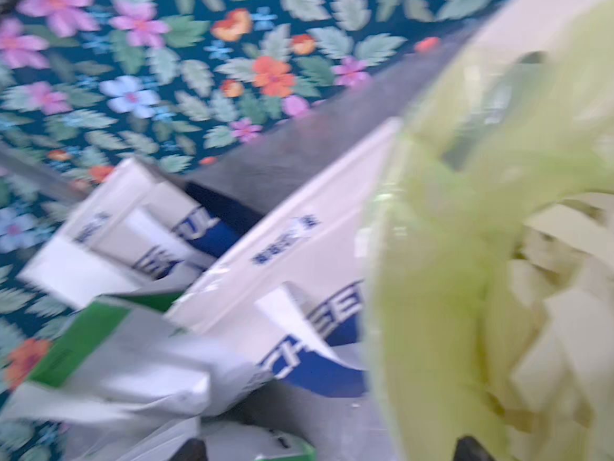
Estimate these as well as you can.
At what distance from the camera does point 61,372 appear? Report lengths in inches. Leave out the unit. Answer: 13.2
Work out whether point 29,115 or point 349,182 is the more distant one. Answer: point 29,115
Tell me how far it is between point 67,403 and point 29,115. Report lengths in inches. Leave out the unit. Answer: 23.1
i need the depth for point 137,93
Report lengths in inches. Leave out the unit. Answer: 26.4
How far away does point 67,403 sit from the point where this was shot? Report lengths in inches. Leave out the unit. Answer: 13.8
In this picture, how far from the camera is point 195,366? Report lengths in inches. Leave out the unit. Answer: 14.7
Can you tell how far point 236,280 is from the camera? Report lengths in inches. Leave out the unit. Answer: 9.6
